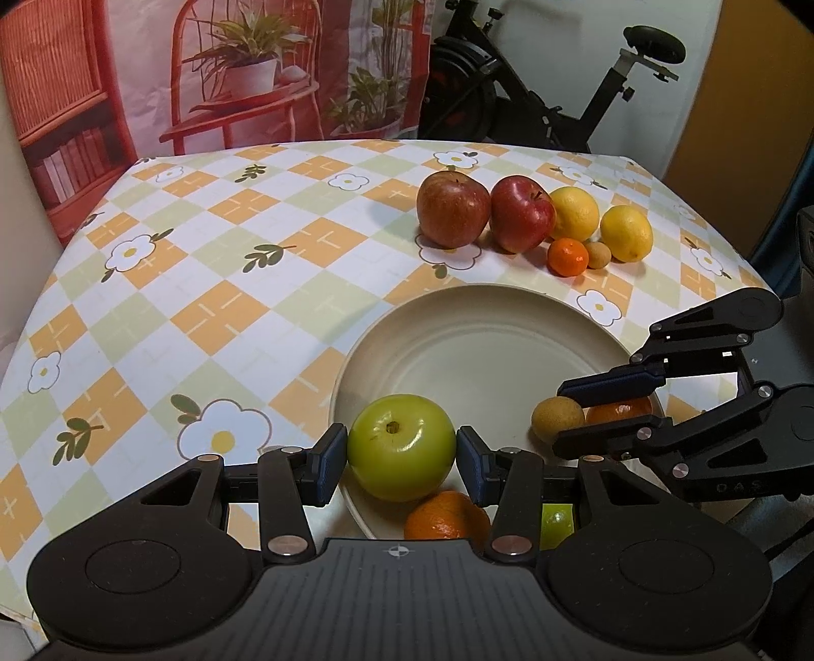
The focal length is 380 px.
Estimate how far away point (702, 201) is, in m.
0.666
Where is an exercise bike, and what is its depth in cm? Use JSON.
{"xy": [530, 96], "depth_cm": 95.7}
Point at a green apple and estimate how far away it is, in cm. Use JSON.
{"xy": [401, 446], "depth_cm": 13.9}
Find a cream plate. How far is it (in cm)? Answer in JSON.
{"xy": [458, 298], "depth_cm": 24.0}
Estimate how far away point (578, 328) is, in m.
0.237
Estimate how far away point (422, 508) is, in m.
0.142
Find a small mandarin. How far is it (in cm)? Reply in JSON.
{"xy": [568, 257], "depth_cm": 28.4}
